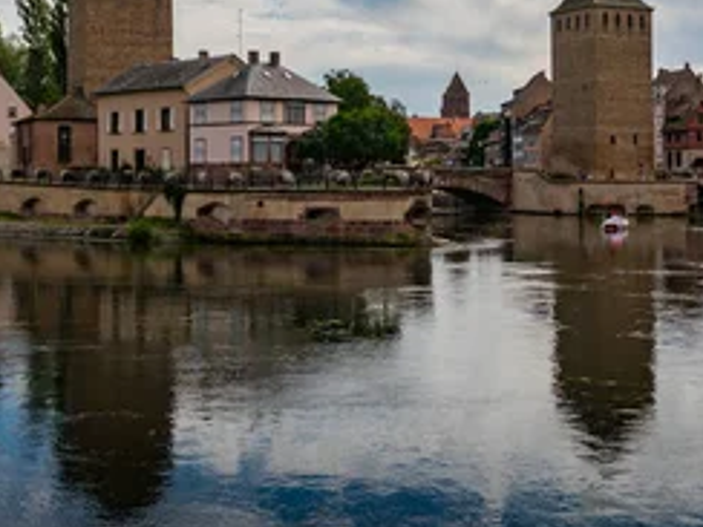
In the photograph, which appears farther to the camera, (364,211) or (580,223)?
(580,223)

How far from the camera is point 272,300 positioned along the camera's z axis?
3080 cm

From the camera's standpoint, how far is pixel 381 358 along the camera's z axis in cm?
2252

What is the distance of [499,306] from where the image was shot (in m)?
30.2

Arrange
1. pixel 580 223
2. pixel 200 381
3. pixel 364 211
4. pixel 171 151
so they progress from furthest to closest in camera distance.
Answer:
pixel 580 223
pixel 171 151
pixel 364 211
pixel 200 381

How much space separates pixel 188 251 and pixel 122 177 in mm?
10177

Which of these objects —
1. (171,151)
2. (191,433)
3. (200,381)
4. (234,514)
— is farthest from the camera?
(171,151)

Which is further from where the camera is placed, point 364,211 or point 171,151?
point 171,151

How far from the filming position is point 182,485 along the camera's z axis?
14.0 metres

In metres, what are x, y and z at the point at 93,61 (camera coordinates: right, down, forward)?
(-14.73, -11.54, 69.23)

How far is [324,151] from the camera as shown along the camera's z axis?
55801 mm

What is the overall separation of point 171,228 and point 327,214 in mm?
6130

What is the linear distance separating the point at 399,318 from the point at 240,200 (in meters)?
21.9

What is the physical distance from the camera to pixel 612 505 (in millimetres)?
13298

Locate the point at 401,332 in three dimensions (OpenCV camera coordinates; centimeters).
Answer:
(106, 143, 2572)

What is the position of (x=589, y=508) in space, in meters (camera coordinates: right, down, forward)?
(2.54, 2.60, 13.19)

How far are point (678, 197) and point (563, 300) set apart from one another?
166 ft

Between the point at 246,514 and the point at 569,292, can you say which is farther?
the point at 569,292

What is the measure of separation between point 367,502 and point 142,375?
8.00 m

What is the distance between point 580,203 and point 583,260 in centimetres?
3385

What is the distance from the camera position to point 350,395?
1909cm

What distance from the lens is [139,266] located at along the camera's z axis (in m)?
39.6

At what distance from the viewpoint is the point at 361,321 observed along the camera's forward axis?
27.4m
